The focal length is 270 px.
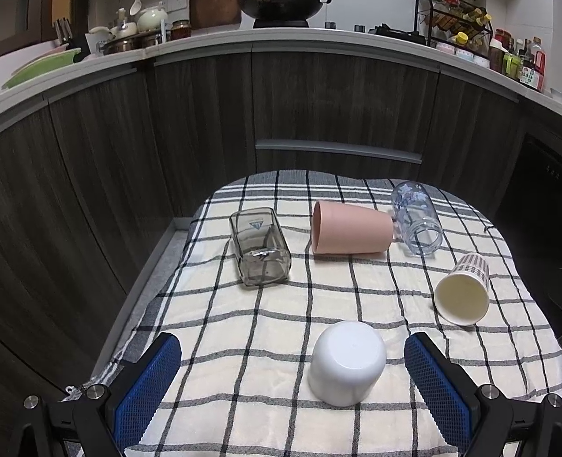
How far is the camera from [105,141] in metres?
0.631

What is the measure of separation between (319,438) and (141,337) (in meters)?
0.221

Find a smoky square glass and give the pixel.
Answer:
[260, 245]

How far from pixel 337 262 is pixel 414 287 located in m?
0.113

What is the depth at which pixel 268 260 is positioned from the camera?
12.26 inches

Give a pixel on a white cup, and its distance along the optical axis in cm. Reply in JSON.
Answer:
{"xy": [348, 368], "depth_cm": 18.1}

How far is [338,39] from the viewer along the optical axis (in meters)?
0.627

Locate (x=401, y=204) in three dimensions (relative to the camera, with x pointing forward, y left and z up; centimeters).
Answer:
(39.1, -18.7, 4.1)

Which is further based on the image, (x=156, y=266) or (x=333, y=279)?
(x=156, y=266)

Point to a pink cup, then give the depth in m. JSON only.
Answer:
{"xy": [350, 228], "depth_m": 0.340}

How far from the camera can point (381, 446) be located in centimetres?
17.0

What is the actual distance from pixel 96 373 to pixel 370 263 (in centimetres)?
79.3

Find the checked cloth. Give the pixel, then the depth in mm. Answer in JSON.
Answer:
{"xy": [251, 439], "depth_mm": 182}

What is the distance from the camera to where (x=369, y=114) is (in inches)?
30.89

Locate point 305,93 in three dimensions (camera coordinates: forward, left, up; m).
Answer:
(0.771, -0.072, 0.425)

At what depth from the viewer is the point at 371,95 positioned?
743 mm

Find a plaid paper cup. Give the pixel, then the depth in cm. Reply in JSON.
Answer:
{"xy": [463, 290], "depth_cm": 25.7}

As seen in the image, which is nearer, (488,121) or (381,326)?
(381,326)

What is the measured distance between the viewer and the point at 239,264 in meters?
0.306

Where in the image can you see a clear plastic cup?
(416, 222)

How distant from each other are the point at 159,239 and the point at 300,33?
89.1 centimetres

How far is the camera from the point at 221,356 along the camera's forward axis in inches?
9.95

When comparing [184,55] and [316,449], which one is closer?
[316,449]
